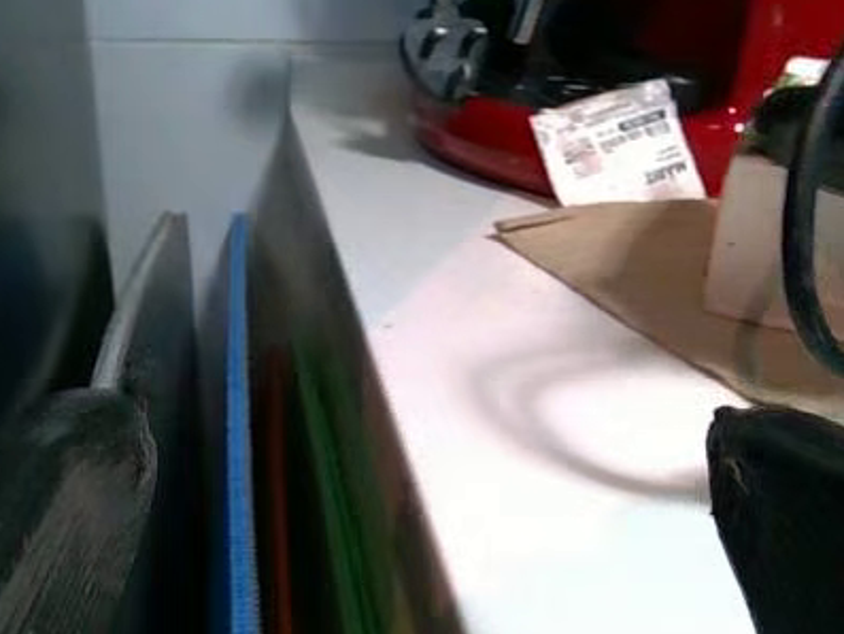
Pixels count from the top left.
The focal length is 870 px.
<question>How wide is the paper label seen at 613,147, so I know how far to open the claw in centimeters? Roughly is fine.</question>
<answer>approx. 7 cm</answer>
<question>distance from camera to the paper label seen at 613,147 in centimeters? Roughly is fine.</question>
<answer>approx. 42 cm</answer>
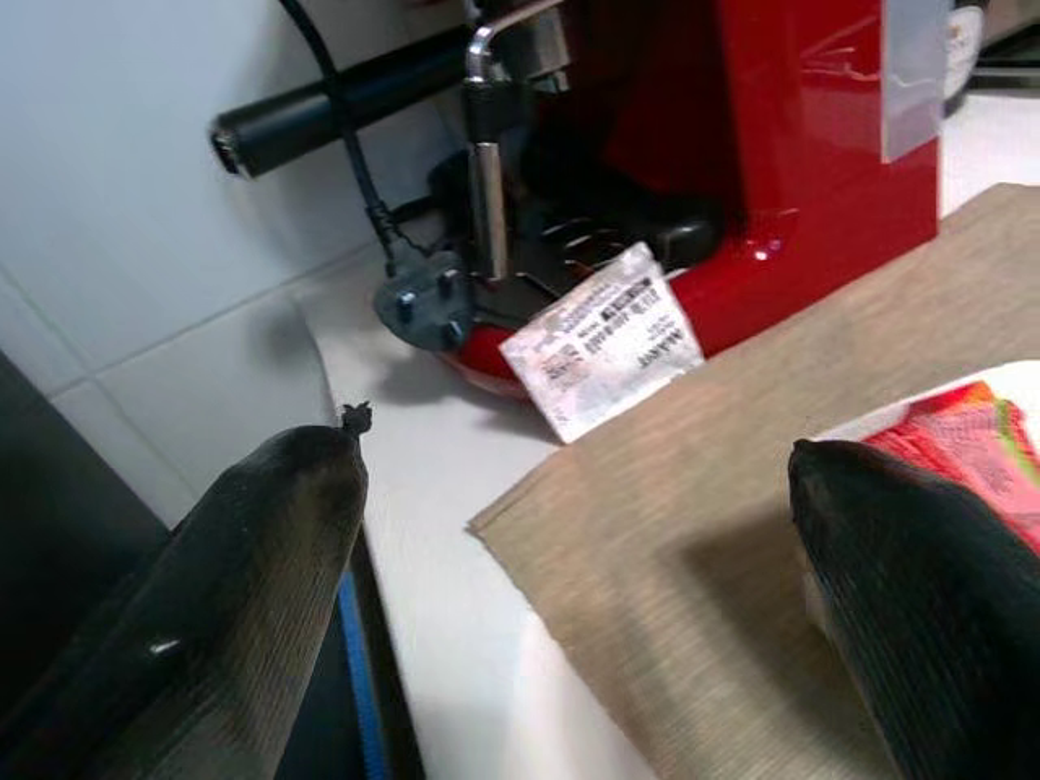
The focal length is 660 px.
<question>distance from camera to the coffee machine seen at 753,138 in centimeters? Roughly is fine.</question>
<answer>approx. 26 cm</answer>
